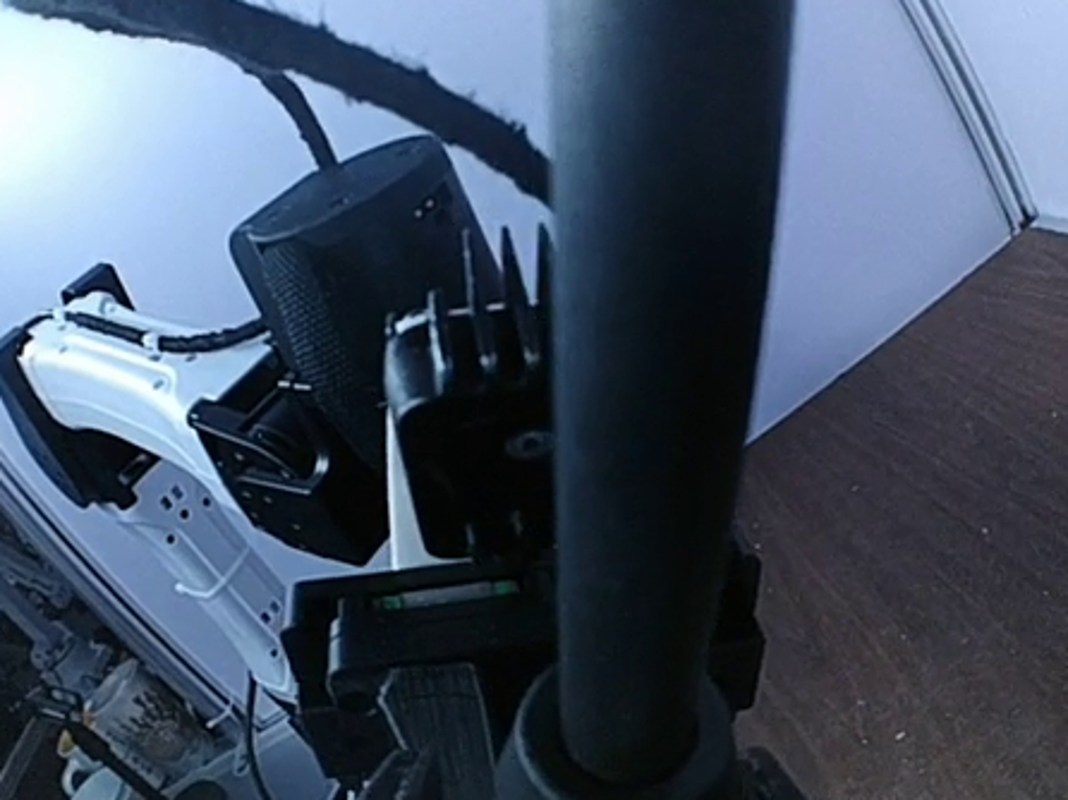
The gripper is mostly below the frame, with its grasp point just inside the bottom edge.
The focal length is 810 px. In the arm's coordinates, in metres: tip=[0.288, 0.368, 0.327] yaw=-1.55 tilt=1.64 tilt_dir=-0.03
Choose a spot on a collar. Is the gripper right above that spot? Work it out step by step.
Collar: at (626, 789)
Where the gripper would land: below the picture
Error right in the picture ~ 0.018 m
Error up in the picture ~ -0.023 m (measured parallel to the ground, though from here the point appears above the landing spot)
Picture right, in the arm's axes = (cos(yaw), sin(yaw)) = (cos(-1.55), sin(-1.55)) = (0.021, -1.000)
Picture up, in the arm's axes = (-sin(yaw), cos(yaw)) = (1.000, 0.021)
Move = error right * picture right + error up * picture up = 0.018 * (0.021, -1.000) + (-0.023) * (1.000, 0.021) = (-0.023, -0.018) m
Target = tip + move = (0.288, 0.368) + (-0.023, -0.018) = (0.265, 0.350) m
Distance to move = sqrt((-0.023)**2 + (-0.018)**2) = 0.029 m
Lined up (within 0.02 m)? 0.029 >= 0.02, so no
